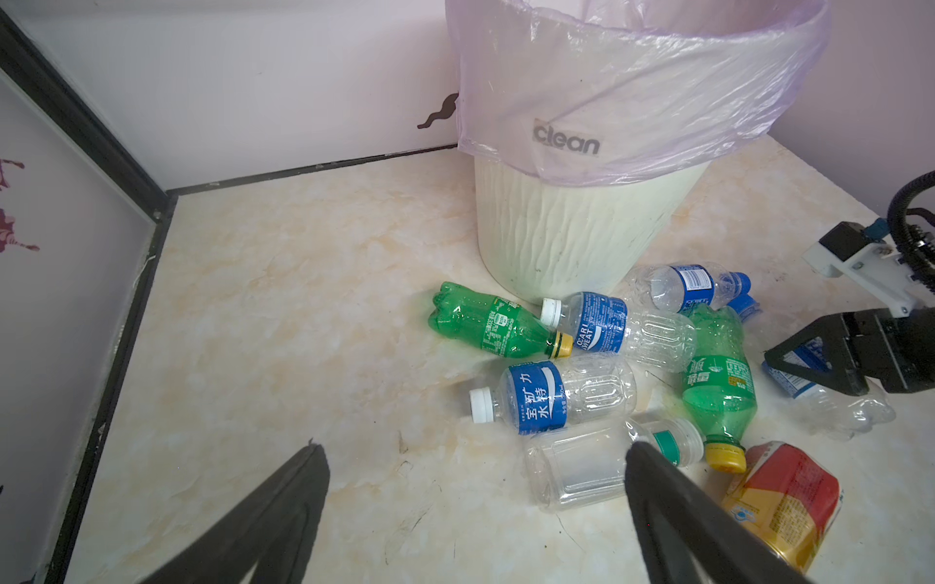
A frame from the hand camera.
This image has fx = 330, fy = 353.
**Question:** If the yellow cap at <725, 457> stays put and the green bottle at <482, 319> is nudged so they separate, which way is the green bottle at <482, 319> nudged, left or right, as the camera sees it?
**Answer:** left

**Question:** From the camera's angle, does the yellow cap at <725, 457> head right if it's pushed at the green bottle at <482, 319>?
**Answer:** no

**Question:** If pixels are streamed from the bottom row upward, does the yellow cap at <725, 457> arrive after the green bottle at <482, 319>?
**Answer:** no

